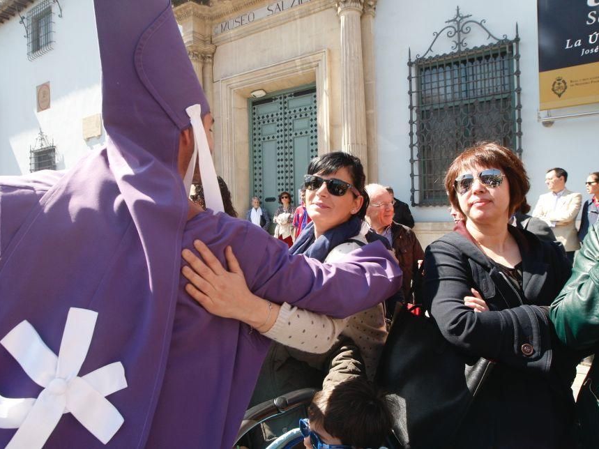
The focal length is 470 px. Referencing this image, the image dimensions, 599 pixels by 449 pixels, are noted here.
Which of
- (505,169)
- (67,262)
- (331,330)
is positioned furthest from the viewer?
(505,169)

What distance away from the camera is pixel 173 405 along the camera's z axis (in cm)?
110

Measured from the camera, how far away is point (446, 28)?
699cm

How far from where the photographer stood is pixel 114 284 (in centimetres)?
103

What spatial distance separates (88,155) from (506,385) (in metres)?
1.45

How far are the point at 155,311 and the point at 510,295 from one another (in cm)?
120

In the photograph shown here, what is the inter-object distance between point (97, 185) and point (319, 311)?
668 millimetres

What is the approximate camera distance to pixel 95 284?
3.36 feet

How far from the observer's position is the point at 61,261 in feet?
3.35

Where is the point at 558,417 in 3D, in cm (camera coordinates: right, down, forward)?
(84, 62, 152)

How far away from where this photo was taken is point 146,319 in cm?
102

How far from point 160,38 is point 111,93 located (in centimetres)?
18

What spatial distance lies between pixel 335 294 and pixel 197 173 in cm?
52

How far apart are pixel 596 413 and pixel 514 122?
5840 millimetres

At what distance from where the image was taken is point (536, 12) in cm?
632

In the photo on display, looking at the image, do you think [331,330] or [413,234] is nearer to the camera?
[331,330]

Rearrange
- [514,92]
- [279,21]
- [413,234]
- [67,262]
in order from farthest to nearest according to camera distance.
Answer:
[279,21] → [514,92] → [413,234] → [67,262]

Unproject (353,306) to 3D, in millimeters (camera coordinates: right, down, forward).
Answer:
(153, 233, 1344)

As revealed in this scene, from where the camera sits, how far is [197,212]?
47.8 inches

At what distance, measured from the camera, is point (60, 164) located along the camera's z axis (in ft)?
45.8

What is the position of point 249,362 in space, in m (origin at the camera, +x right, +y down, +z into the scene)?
(-0.13, 0.37, 1.26)

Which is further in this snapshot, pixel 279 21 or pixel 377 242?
pixel 279 21
